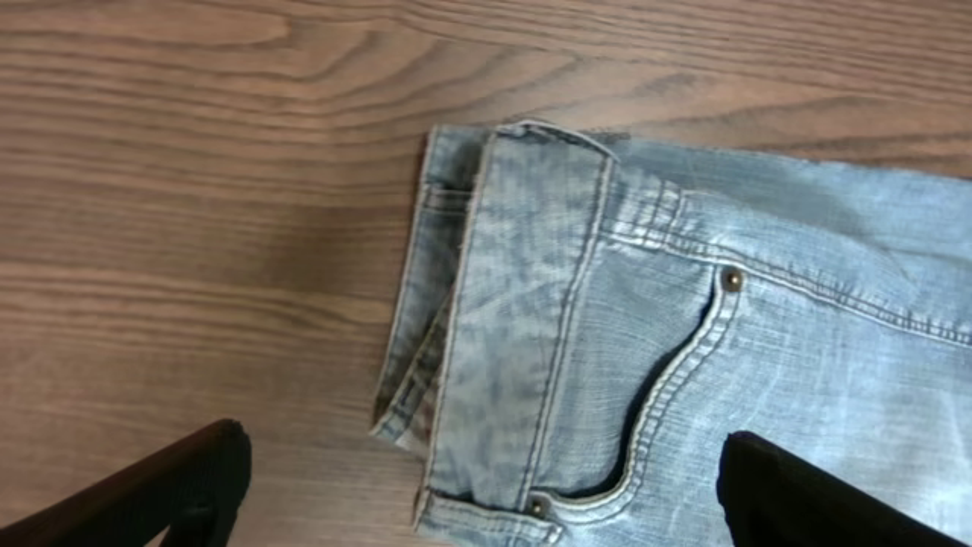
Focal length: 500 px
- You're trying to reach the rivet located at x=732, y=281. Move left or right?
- Right
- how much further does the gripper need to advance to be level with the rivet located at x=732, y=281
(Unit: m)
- 0.132 metres
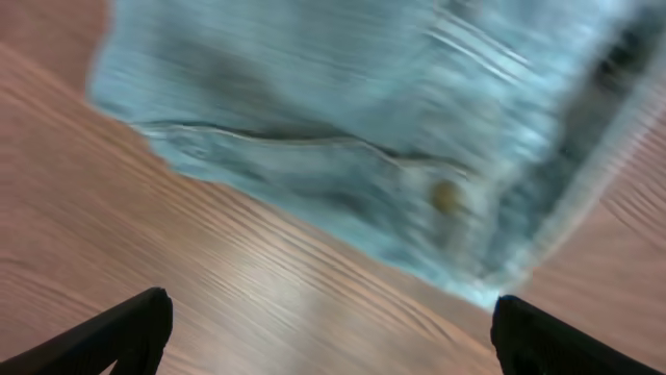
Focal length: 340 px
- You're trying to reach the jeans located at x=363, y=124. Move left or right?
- Right
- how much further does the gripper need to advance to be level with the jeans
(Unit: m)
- 0.136 metres
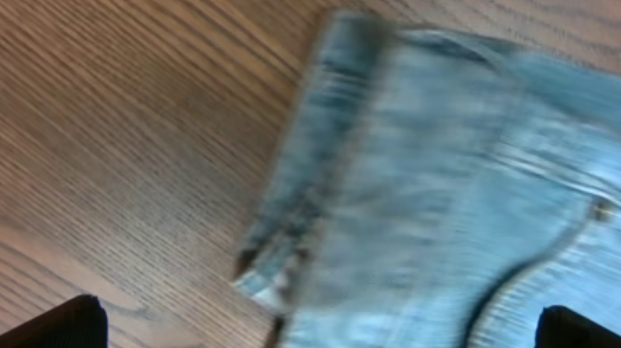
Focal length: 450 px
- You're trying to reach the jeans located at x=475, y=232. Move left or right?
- Right
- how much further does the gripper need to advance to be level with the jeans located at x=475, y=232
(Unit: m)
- 0.128 metres
